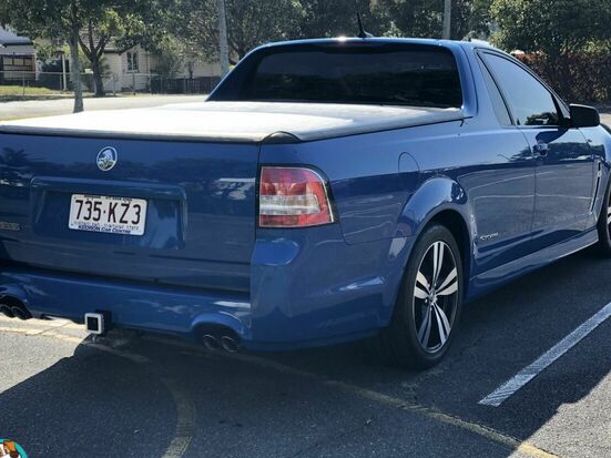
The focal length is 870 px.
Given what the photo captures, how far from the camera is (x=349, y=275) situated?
3880mm

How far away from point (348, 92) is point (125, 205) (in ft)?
7.14

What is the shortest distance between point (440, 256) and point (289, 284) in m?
1.22

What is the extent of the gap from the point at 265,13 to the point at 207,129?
58109mm

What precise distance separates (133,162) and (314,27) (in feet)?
221

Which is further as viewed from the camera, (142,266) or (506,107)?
(506,107)

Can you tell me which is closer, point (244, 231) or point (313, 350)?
point (244, 231)

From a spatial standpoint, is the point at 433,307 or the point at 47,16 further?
the point at 47,16

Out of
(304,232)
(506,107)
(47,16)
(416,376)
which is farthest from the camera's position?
(47,16)

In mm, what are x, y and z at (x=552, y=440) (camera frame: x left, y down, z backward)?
(-1055, 903, -3712)

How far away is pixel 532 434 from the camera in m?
3.78

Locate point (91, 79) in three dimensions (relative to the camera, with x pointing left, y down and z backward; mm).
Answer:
(15439, -10800, -62327)

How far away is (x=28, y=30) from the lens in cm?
2844

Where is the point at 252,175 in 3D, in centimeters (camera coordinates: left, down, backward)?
(23, -23, -369)

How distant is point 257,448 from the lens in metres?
3.62

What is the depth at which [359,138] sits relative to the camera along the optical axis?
158 inches

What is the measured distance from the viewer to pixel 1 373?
455 centimetres

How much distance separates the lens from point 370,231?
397 centimetres

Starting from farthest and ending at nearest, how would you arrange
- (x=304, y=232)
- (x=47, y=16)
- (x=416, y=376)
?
(x=47, y=16), (x=416, y=376), (x=304, y=232)

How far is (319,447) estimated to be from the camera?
143 inches

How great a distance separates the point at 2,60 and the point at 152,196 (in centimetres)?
6741

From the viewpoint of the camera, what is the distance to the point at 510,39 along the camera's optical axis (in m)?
36.9

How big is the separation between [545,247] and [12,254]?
341 cm
